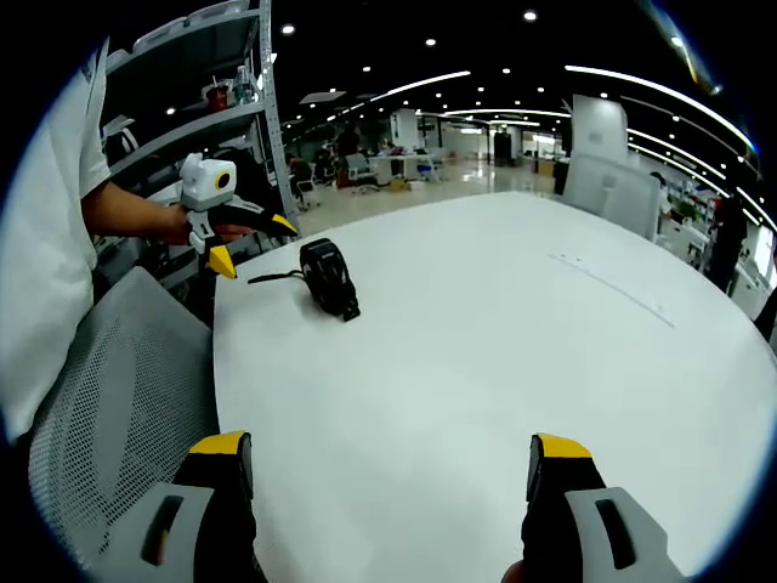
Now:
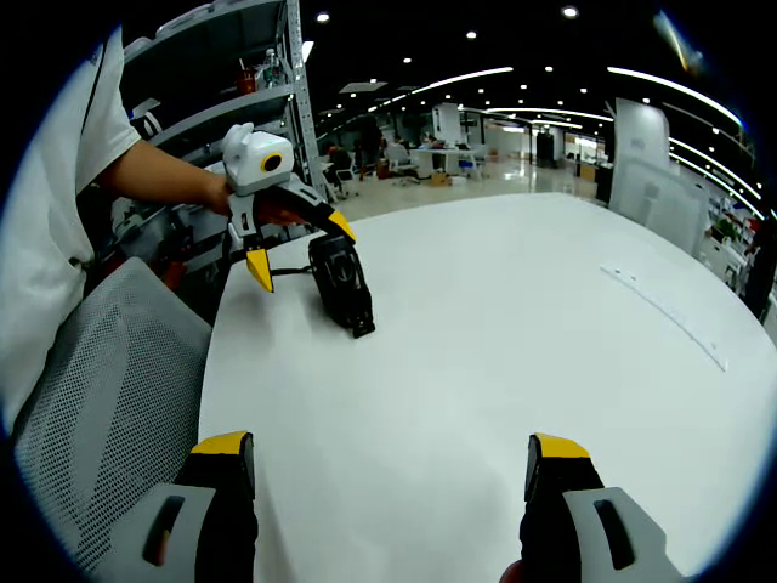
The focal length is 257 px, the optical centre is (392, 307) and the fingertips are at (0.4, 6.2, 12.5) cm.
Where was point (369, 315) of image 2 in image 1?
[355, 303]
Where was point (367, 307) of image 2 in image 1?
[352, 297]
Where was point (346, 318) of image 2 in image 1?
[336, 306]
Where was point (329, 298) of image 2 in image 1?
[319, 292]
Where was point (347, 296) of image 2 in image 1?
[336, 290]
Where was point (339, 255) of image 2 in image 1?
[328, 255]
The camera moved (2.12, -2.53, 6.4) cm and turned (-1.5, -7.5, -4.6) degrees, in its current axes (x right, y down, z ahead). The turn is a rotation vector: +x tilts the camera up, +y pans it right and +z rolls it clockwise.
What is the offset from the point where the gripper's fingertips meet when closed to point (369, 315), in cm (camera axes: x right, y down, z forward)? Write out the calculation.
Match in image 1: (355, 303)
Lens distortion: small
Without the rotation = (355, 303) rotated by (1.5, 7.5, 4.6) degrees = (390, 295)
Parallax in x = 390 - 369 = 21 px
Pixels from centre = 390 - 392 = -2 px
Depth = (focal length × move right - pixels from centre × move ahead) / parallax = (257 × 2.12 - (-2) × 6.4) / 21 = (544.84 - (-12.8)) / 21 = 557.64 / 21 = 26.6 cm
Right of the camera = (x - centre x) × depth / focal length = (369 - 392) × 26.6 / 257 = -2.4 cm
Down from the camera = (y - centre y) × depth / focal length = (315 - 307) × 26.6 / 257 = 0.8 cm
Offset = (right, down, depth) - fingertips = (-2.4, 0.8, 26.6) - (0.4, 6.2, 12.5) = (-2.8, -5.4, 14.1) cm
Between the fingers? no
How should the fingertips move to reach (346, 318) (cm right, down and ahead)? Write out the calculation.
Match in image 1: (336, 306)
Lens distortion: small
Without the rotation = (336, 306) rotated by (1.5, 7.5, 4.6) degrees = (371, 296)
Parallax in x = 371 - 346 = 25 px
Pixels from centre = 371 - 392 = -21 px
Depth = (focal length × move right - pixels from centre × move ahead) / parallax = (257 × 2.12 - (-21) × 6.4) / 25 = (544.84 - (-134.4)) / 25 = 679.24 / 25 = 27.2 cm
Right of the camera = (x - centre x) × depth / focal length = (346 - 392) × 27.2 / 257 = -4.9 cm
Down from the camera = (y - centre y) × depth / focal length = (318 - 307) × 27.2 / 257 = 1.2 cm
Offset = (right, down, depth) - fingertips = (-4.9, 1.2, 27.2) - (0.4, 6.2, 12.5) = (-5.3, -5.0, 14.7) cm
Between the fingers? no
